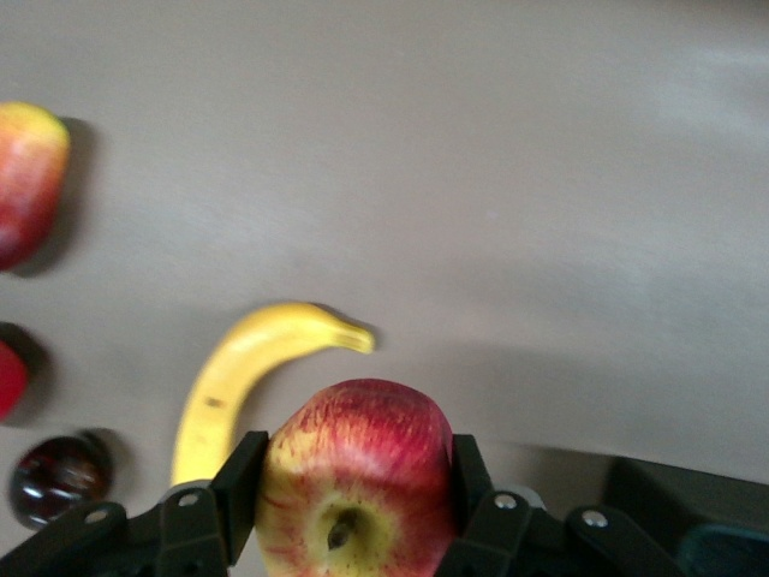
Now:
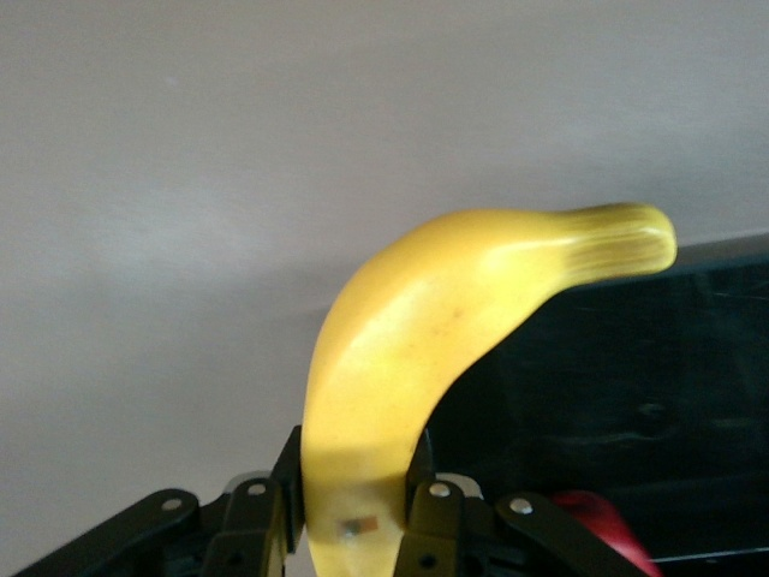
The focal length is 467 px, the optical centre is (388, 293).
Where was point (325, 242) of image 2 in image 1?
[563, 392]
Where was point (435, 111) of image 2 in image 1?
[697, 322]
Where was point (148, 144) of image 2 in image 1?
[449, 256]
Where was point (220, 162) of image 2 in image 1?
[504, 295]
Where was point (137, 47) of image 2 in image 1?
[475, 177]
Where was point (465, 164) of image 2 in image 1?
[704, 372]
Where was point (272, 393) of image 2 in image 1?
hidden
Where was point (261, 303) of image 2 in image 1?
[486, 422]
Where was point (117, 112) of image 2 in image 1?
[434, 220]
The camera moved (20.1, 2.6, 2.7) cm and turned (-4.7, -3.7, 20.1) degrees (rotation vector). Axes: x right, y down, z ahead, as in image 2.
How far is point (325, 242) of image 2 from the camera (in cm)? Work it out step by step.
In image 1: (563, 392)
Lens distortion: small
Without the rotation = (563, 392) rotated by (4.7, 3.7, -20.1) degrees = (614, 283)
Parallax in x = 614 - 325 = 289 px
Pixels from centre = 614 - 388 = 226 px
Depth = (focal length × move right - pixels from centre × move ahead) / parallax = (467 × 20.1 - 226 × 2.7) / 289 = (9386.7 - 610.2) / 289 = 8776.5 / 289 = 30.4 cm
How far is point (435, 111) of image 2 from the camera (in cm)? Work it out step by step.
In image 1: (697, 322)
Lens distortion: small
Without the rotation = (697, 322) rotated by (4.7, 3.7, -20.1) degrees = (728, 166)
Parallax in x = 728 - 435 = 293 px
Pixels from centre = 728 - 388 = 340 px
Depth = (focal length × move right - pixels from centre × move ahead) / parallax = (467 × 20.1 - 340 × 2.7) / 293 = (9386.7 - 918) / 293 = 8468.7 / 293 = 28.9 cm
